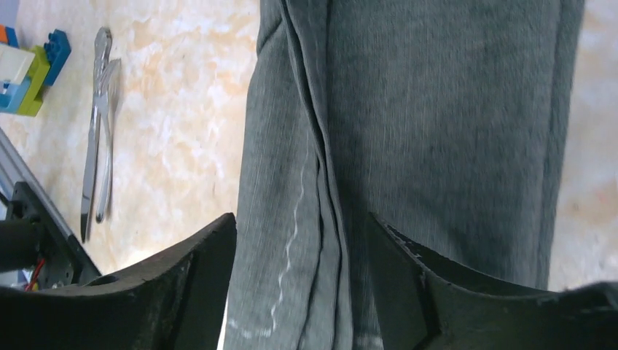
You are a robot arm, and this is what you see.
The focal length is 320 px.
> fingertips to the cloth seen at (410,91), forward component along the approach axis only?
5.7 cm.
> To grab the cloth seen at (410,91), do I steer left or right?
Right.
